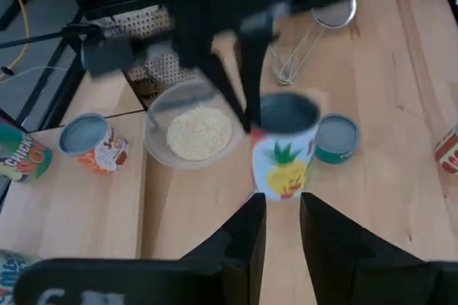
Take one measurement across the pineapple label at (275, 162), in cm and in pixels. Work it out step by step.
Physical size ≈ 5.0 cm
Opposite edges: (252, 162), (309, 162)
Size in pixels = 309 − 252 = 57 px
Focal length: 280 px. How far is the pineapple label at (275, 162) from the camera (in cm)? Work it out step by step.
Depth = focal length × physical size / size in pixels = 280 × 5.0 / 57 = 24.6 cm
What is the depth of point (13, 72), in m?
2.161
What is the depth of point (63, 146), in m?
0.343
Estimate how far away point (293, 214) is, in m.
0.366
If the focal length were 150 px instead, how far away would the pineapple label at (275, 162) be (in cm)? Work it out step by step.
Depth = focal length × physical size / size in pixels = 150 × 5.0 / 57 = 13.2 cm
